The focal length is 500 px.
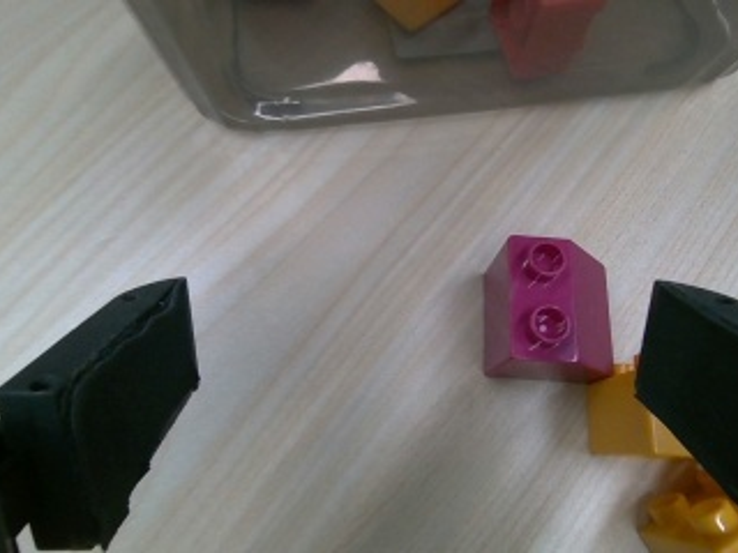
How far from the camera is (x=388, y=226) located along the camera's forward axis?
0.523 feet

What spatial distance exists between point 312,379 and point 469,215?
0.233 ft

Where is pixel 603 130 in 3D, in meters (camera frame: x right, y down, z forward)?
(0.081, -0.051, 0.172)

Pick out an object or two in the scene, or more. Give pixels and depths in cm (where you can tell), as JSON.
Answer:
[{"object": "clear plastic bin", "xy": [344, 81]}, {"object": "magenta two-stud brick", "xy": [547, 309], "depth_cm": 11.7}]

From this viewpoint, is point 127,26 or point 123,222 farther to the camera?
point 127,26

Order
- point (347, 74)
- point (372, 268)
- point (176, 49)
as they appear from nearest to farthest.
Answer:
point (176, 49), point (372, 268), point (347, 74)

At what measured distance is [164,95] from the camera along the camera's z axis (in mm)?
177

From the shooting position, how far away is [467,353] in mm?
146

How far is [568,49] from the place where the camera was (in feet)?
0.518

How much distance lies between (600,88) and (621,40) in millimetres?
21

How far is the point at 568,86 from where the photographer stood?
167 mm

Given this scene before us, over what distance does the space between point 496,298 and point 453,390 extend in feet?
0.097

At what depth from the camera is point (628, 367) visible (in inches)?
5.07

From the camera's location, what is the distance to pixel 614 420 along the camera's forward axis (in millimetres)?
124

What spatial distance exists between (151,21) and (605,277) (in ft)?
0.453

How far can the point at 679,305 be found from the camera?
8.4 centimetres

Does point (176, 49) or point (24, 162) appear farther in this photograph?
point (24, 162)

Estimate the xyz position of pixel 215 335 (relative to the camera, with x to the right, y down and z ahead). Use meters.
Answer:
(-0.045, 0.017, 0.147)
